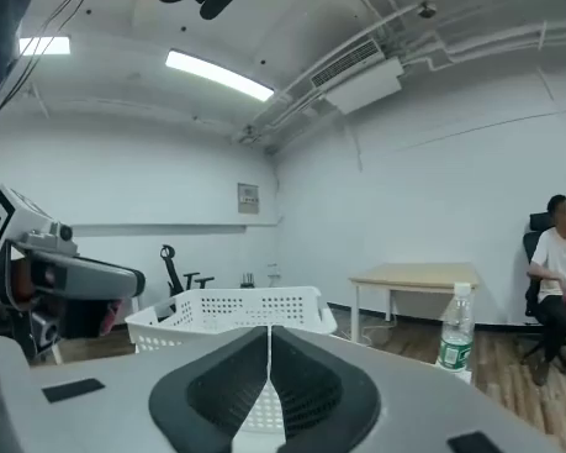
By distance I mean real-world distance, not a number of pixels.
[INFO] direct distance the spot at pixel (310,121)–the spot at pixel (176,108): 2.16 meters
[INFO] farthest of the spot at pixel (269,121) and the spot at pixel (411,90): The spot at pixel (269,121)
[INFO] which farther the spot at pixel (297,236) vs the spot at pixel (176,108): The spot at pixel (297,236)
